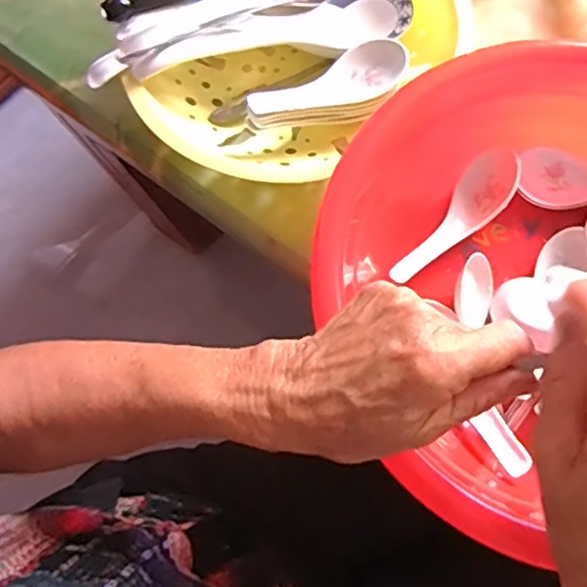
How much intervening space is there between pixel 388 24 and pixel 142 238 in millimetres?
672

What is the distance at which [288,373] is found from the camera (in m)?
0.281

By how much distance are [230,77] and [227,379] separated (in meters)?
0.300

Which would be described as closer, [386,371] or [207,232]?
[386,371]

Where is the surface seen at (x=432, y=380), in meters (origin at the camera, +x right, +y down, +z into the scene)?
(0.056, 0.034, 0.245)

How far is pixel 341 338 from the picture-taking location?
277mm

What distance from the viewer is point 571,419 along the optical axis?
9.14 inches

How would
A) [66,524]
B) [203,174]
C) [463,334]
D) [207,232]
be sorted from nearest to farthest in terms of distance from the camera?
1. [463,334]
2. [66,524]
3. [203,174]
4. [207,232]

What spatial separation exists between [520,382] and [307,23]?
33.4 centimetres

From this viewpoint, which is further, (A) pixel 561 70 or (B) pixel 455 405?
(A) pixel 561 70

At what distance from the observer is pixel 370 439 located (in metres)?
0.260

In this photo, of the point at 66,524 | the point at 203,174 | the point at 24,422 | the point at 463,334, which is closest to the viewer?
the point at 463,334

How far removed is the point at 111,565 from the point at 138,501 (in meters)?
0.151

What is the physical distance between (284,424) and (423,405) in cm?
6.1

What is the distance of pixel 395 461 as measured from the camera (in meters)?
0.337

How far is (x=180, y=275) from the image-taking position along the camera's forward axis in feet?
3.281

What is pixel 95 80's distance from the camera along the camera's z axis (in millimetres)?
436

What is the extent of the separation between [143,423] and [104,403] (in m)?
0.023

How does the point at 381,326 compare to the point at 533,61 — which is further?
the point at 533,61

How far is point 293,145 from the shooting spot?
0.470 metres

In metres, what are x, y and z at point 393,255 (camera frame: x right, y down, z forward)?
(0.071, -0.028, 0.424)

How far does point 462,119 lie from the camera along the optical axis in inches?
15.72

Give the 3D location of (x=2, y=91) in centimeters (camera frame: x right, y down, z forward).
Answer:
(-48.9, -35.0, 107.0)
